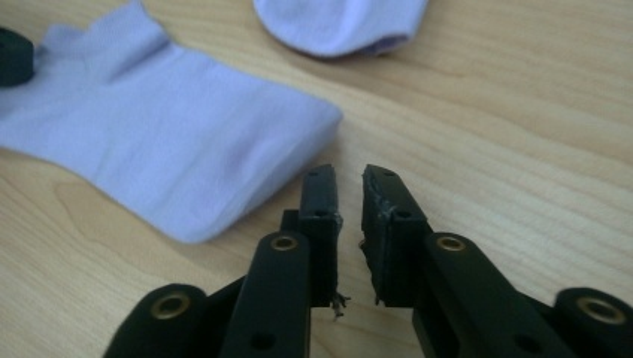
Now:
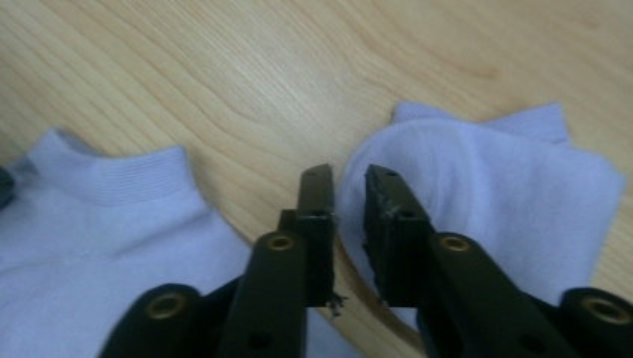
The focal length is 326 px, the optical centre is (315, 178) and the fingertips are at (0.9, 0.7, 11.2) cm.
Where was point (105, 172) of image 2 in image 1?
[92, 31]
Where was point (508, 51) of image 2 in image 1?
out of view
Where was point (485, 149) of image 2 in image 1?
out of view
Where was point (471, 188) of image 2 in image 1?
out of view
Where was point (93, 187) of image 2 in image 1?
[86, 45]
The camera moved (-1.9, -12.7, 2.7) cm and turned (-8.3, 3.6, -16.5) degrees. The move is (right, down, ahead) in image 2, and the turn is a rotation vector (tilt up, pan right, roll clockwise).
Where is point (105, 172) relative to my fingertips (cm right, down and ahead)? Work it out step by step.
Match in image 1: (92, 31)
Lens distortion: small
With the camera's turn undone = (92, 31) rotated by (8.3, -3.6, 16.5) degrees = (103, -110)
Parallax in y = -110 - 172 = -282 px
Pixels from centre = -110 - 178 = -288 px
Depth = (focal length · move down - pixels from centre · move ahead) / parallax = (326 · (-12.7) - (-288) · 2.7) / (-282) = (-4140.2 - (-777.6)) / (-282) = -3362.6 / (-282) = 11.9 cm
Right of the camera = (x - centre x) · depth / focal length = (105 - 315) · 11.9 / 326 = -7.7 cm
Down from the camera = (y - centre y) · depth / focal length = (172 - 178) · 11.9 / 326 = -0.2 cm
Offset = (right, down, depth) - fingertips = (-7.7, -0.2, 11.9) - (0.9, 0.7, 11.2) = (-8.6, -0.9, 0.7) cm
Between the fingers? no
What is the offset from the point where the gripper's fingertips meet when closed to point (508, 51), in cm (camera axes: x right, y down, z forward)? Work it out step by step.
Match in image 1: out of view, so can't triangulate
Estimated depth ≈ 15.8 cm
Right of the camera = (x - centre x) · depth / focal length = (508 - 315) · 15.8 / 326 = 9.4 cm
Down from the camera = (y - centre y) · depth / focal length = (51 - 178) · 15.8 / 326 = -6.2 cm
Offset = (right, down, depth) - fingertips = (9.4, -6.2, 15.8) - (0.9, 0.7, 11.2) = (8.5, -6.9, 4.6) cm
Between the fingers? no
